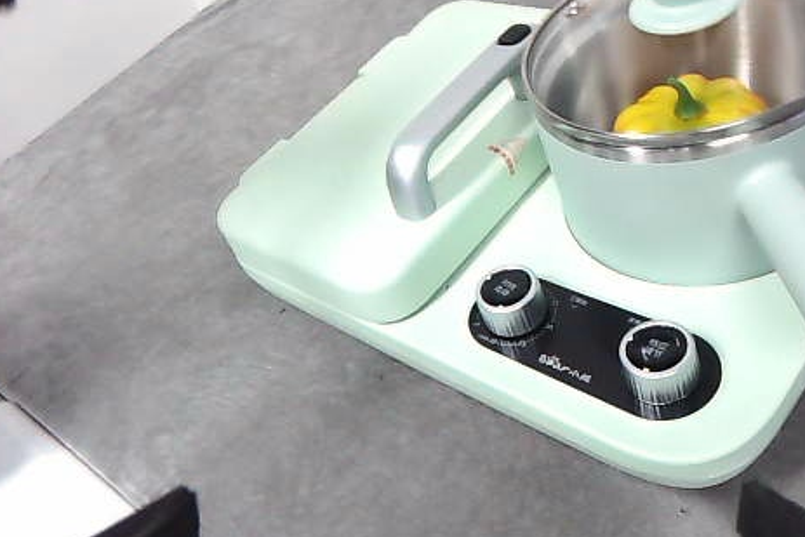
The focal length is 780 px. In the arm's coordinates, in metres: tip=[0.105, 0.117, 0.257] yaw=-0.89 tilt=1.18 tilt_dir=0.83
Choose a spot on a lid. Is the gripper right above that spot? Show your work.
Lid: pixel (699, 30)
Spot straight below the gripper: below the picture
Gap right in the picture: about 0.083 m
Gap up in the picture: about 0.282 m
Picture right, in the arm's axes = (cos(yaw), sin(yaw)) = (cos(-0.89), sin(-0.89)) = (0.629, -0.777)
Picture up, in the arm's axes = (-sin(yaw), cos(yaw)) = (0.777, 0.629)
Move = gap right * picture right + gap up * picture up = 0.083 * (0.629, -0.777) + 0.282 * (0.777, 0.629) = (0.271, 0.113) m
New position = tip + move = (0.105, 0.117) + (0.271, 0.113) = (0.376, 0.230) m
Distance to move = sqrt(0.271^2 + 0.113^2) = 0.294 m
Lined up (within 0.02 m)? 0.294 >= 0.02, so no
